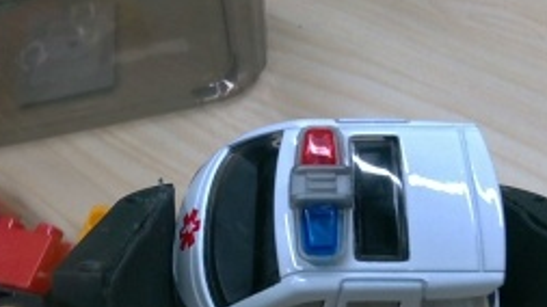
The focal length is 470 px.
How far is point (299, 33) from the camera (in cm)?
24.4
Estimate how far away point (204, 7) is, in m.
0.259
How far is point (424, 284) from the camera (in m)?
0.074
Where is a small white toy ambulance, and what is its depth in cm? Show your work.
Location: (344, 234)
Edges: (176, 238), (504, 238)
Span in the image = 504 − 176 = 328 px
Physical span ≈ 5.7 cm
Distance = focal length × physical span / span in the image = 470 × 5.7 / 328 = 8.2 cm
